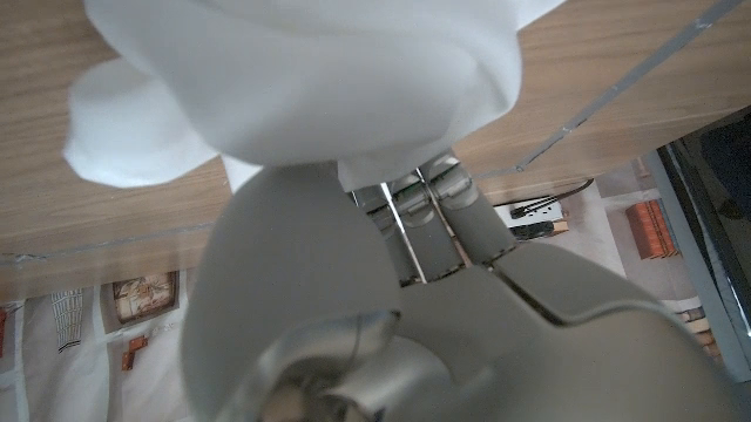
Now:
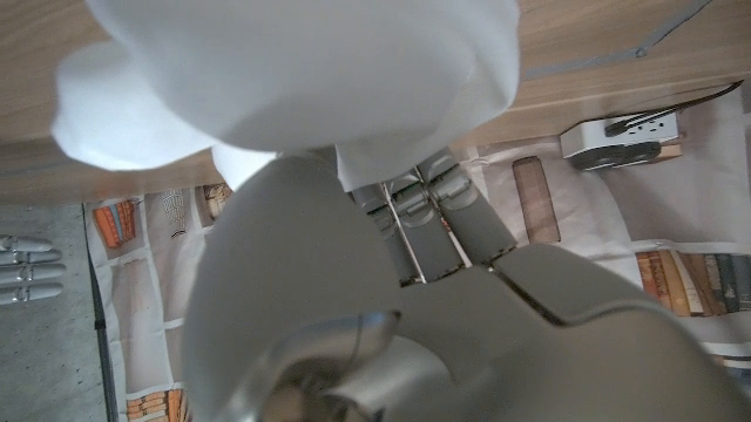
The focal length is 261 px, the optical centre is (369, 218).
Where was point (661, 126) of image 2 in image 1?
[549, 209]
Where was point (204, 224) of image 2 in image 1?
[109, 329]
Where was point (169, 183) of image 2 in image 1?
[64, 283]
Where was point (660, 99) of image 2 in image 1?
[545, 190]
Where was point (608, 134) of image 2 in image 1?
[513, 216]
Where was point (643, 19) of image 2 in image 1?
[516, 151]
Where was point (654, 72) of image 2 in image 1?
[534, 177]
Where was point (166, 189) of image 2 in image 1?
[58, 290]
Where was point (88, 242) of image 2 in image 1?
out of view
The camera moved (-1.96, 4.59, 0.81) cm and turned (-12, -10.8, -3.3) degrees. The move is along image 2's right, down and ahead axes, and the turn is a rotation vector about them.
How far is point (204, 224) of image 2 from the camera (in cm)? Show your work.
Match in image 1: (109, 329)
Lens distortion: small, but non-square pixels can throw off triangulation
Estimated depth ≈ 69.1 cm
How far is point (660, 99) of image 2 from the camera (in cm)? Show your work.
Match in image 1: (545, 190)
Lens distortion: small, but non-square pixels can throw off triangulation
Estimated depth ≈ 39.5 cm
